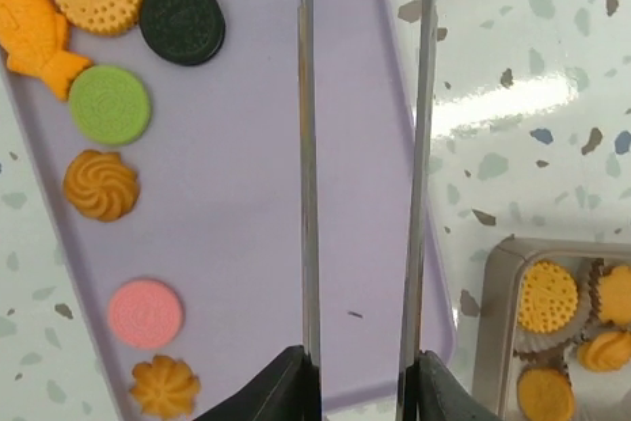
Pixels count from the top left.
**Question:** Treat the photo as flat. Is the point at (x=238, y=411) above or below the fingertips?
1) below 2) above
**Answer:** 1)

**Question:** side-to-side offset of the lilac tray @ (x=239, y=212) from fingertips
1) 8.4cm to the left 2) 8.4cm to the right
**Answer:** 1)

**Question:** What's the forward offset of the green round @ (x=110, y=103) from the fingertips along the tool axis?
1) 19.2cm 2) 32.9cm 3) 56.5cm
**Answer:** 1)

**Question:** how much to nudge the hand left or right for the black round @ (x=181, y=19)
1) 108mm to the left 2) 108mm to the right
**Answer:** 1)

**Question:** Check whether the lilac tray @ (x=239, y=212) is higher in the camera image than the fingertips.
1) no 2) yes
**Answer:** 2)

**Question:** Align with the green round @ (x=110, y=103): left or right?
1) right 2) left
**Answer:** 2)

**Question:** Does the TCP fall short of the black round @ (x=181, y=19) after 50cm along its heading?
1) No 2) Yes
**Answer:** 1)

